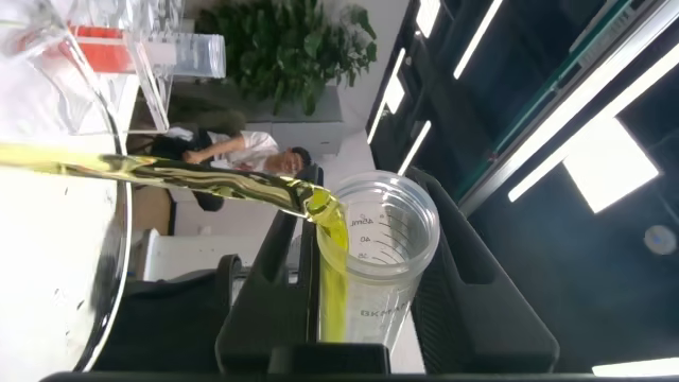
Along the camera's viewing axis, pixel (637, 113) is 2627 mm out.
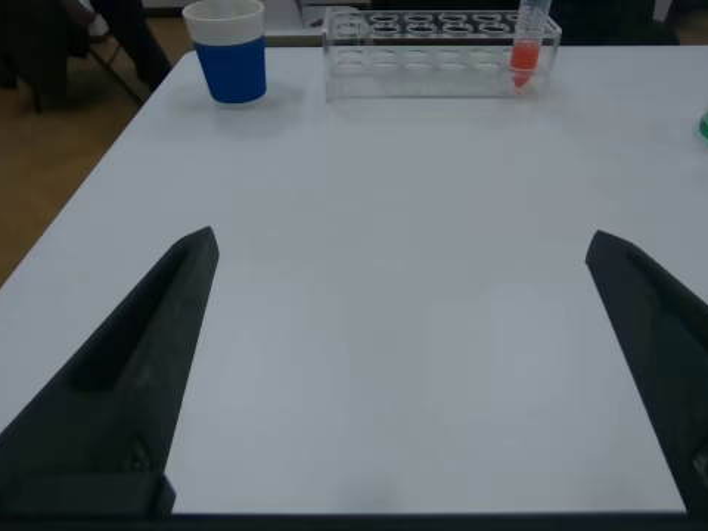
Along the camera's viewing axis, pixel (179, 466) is 227 mm out.
